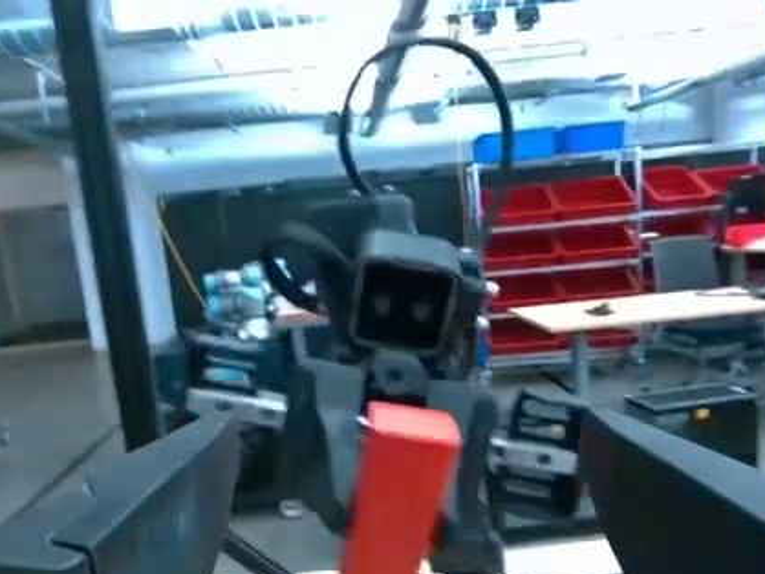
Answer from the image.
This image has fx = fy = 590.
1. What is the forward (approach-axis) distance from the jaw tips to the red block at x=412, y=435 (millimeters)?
37 mm.
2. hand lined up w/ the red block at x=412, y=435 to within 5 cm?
Yes.
